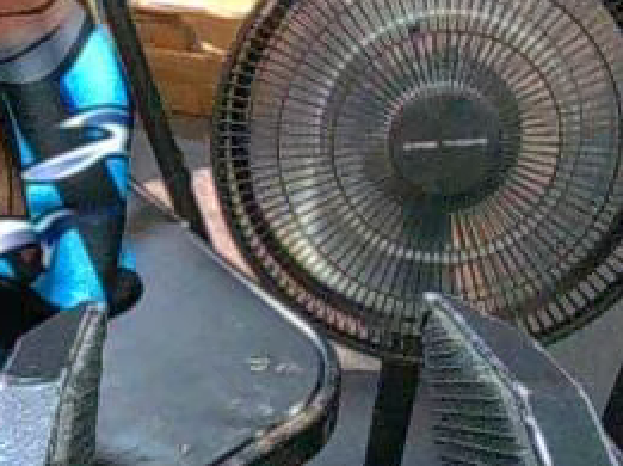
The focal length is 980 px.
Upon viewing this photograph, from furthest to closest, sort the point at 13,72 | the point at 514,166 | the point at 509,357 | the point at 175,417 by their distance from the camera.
the point at 514,166, the point at 175,417, the point at 13,72, the point at 509,357

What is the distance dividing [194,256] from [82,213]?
38.1 centimetres

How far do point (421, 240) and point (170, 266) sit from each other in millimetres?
183

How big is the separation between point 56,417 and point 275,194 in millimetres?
643

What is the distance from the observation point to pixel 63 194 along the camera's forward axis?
13.12 inches

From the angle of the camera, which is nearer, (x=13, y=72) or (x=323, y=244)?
(x=13, y=72)

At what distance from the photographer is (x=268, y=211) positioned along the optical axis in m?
0.725

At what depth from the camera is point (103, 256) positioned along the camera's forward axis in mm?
345

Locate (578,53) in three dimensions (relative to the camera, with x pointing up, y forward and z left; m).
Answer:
(0.122, 0.705, -0.179)

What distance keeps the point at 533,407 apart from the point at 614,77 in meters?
0.656

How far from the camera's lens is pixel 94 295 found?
34.3cm

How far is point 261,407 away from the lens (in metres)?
0.609

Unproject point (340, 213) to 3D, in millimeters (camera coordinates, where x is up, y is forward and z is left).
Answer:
(14, 732, -20)

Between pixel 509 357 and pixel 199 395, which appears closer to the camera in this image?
pixel 509 357

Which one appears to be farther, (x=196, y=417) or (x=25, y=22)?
(x=196, y=417)

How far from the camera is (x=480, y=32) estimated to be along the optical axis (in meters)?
0.703

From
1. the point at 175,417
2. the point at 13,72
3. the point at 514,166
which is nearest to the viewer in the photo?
the point at 13,72

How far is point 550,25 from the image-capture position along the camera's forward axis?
27.60 inches

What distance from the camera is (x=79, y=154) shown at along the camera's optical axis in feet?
1.102

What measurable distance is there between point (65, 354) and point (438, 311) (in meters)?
0.042

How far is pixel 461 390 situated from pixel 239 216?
0.624m

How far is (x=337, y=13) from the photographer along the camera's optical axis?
0.703m

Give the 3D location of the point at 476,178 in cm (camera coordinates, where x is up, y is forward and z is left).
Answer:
(3.9, 72.4, -11.4)
